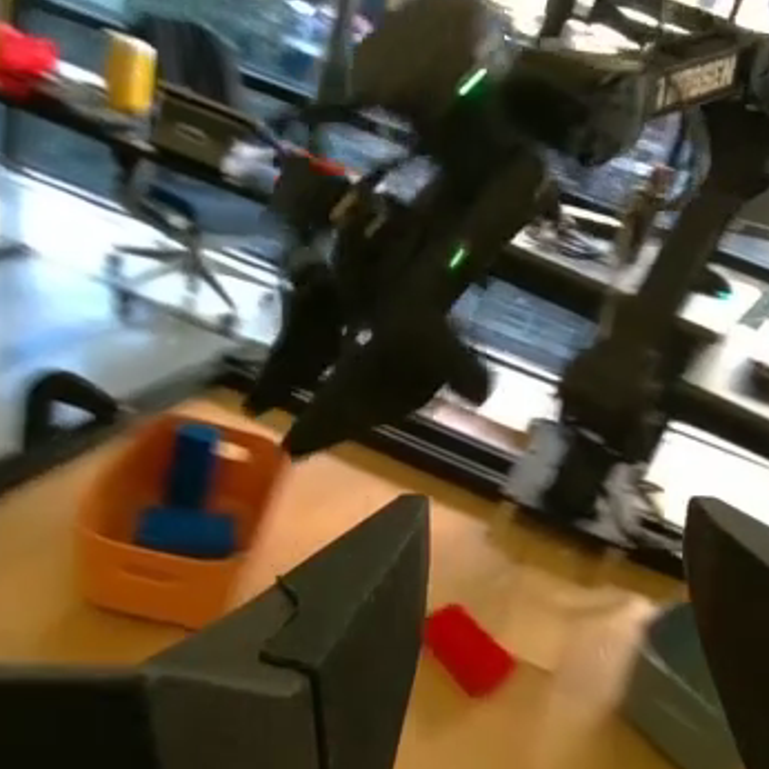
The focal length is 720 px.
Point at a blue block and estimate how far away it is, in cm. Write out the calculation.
Location: (183, 532)
Edges: (140, 526), (234, 539)
Apparent size = √((234 - 140)² + (539 - 526)²) = 95 px
Actual size ≈ 6.0 cm
Depth = focal length · actual size / apparent size = 720 · 6.0 / 95 = 45.5 cm
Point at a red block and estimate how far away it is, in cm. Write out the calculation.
Location: (478, 663)
Edges: (446, 667), (484, 630)
Apparent size = √((484 - 446)² + (667 - 630)²) = 53 px
Actual size ≈ 3.5 cm
Depth = focal length · actual size / apparent size = 720 · 3.5 / 53 = 47.5 cm
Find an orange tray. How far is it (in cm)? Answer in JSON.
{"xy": [154, 585], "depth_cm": 40.9}
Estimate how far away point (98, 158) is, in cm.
355.5
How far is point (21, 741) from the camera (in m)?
0.035
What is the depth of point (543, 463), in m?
0.719
